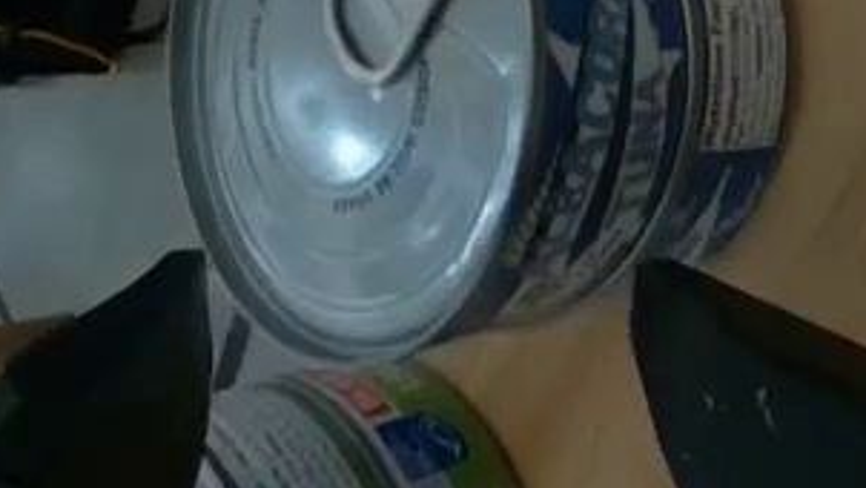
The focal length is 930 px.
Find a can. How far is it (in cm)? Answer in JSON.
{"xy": [480, 50], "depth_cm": 11.0}
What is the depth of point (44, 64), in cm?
213.6
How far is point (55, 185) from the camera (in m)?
2.644
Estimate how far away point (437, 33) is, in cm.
11.6
